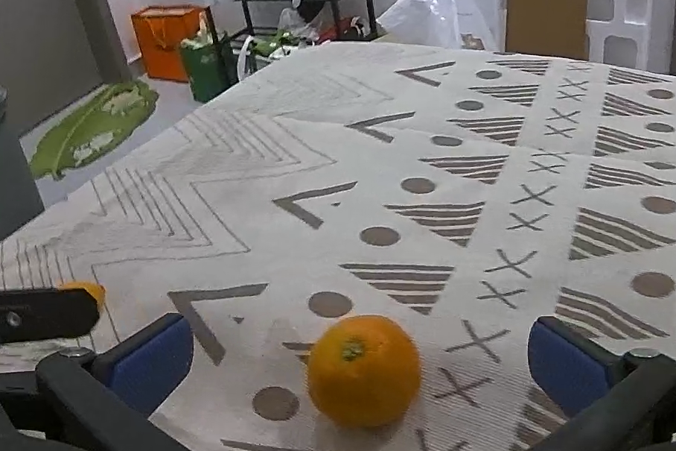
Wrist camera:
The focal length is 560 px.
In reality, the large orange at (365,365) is 3.7 cm wide.
